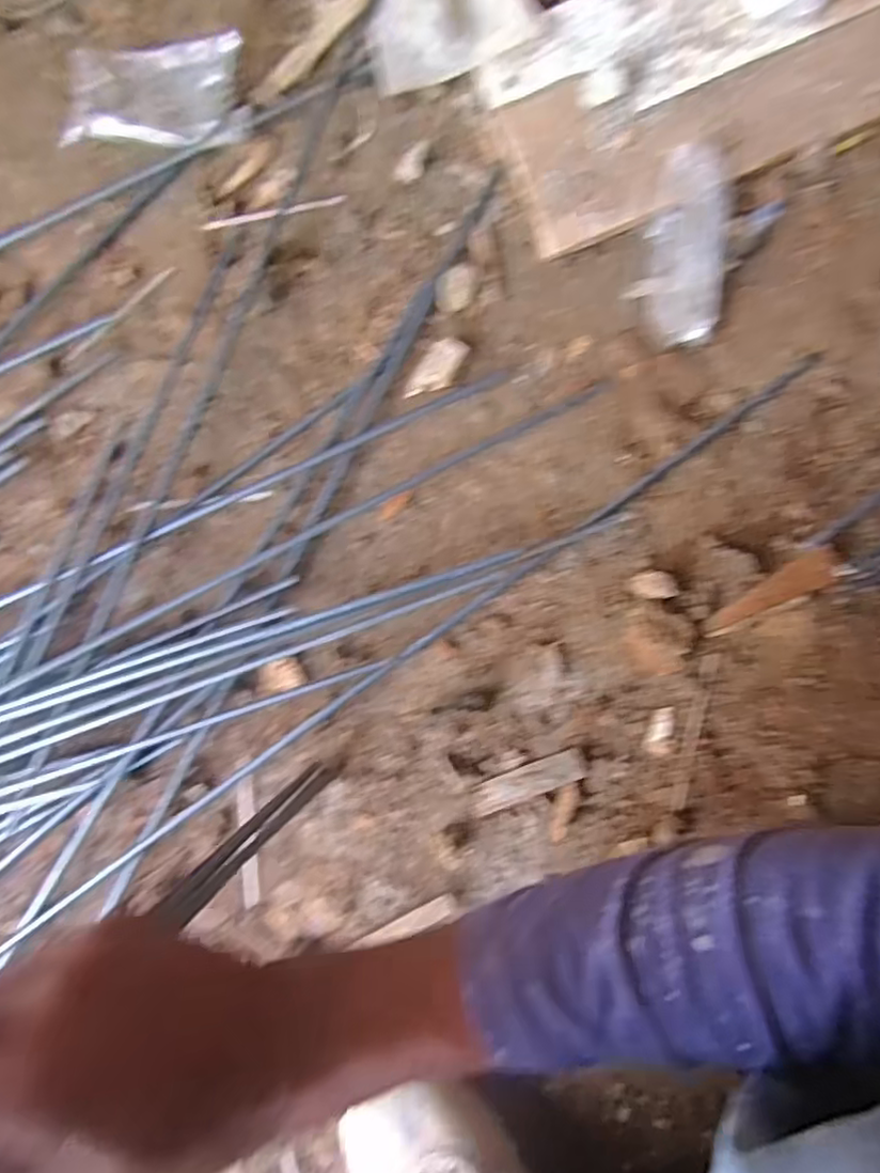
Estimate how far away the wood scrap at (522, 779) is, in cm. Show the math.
Endpoints: (471, 804), (585, 760)
Real size: about 8.8 cm
Size in pixels = sqrt((585 - 471)^2 + (804 - 760)^2) = 122 px
Focal length: about 660 px
Distance = focal length * real size / size in pixels = 660 * 8.8 / 122 = 47.6 cm
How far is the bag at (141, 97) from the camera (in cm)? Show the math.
Endpoints: (59, 141), (246, 117)
Real size: about 14.2 cm
Size in pixels = sqrt((246 - 59)^2 + (141 - 117)^2) = 189 px
Distance = focal length * real size / size in pixels = 660 * 14.2 / 189 = 49.6 cm
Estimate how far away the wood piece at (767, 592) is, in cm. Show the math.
Endpoints: (705, 625), (840, 565)
Real size: about 10.3 cm
Size in pixels = sqrt((840 - 705)^2 + (625 - 565)^2) = 148 px
Distance = focal length * real size / size in pixels = 660 * 10.3 / 148 = 45.9 cm
